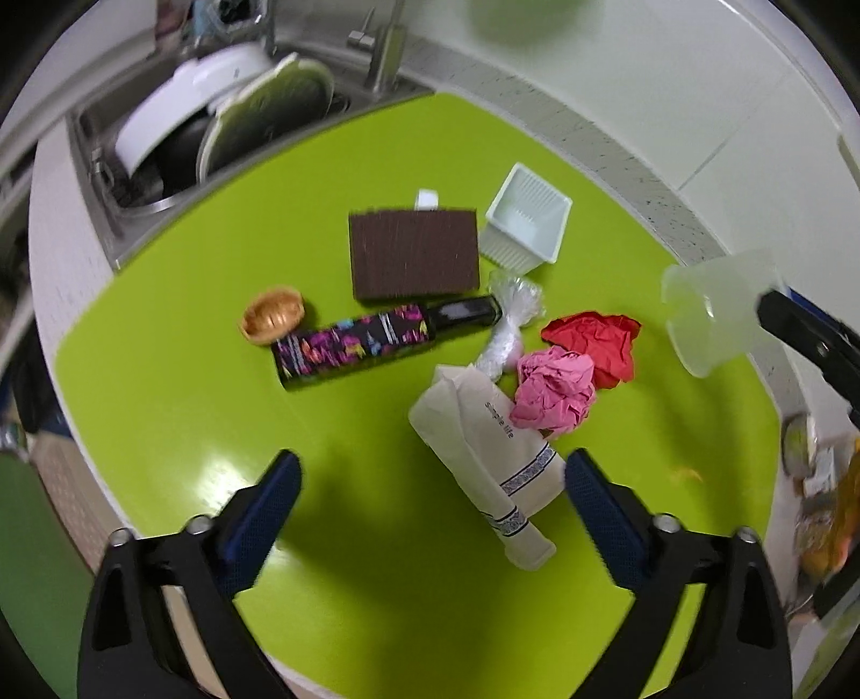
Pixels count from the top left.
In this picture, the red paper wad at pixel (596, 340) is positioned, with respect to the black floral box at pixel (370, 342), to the right.
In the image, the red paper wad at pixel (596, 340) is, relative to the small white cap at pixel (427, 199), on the right.
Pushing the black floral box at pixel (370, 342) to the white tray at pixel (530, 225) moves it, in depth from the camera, farther
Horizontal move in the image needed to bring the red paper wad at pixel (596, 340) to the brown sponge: left.
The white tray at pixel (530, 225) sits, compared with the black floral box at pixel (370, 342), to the right in the photo.
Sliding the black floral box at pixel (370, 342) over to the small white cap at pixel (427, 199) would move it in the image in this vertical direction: up.
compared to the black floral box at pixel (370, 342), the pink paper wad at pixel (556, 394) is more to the right in this shot.
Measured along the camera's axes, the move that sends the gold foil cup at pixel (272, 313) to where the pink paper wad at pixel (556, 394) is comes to 15.1 centimetres to the right, 4.3 centimetres down and 0.5 centimetres forward.
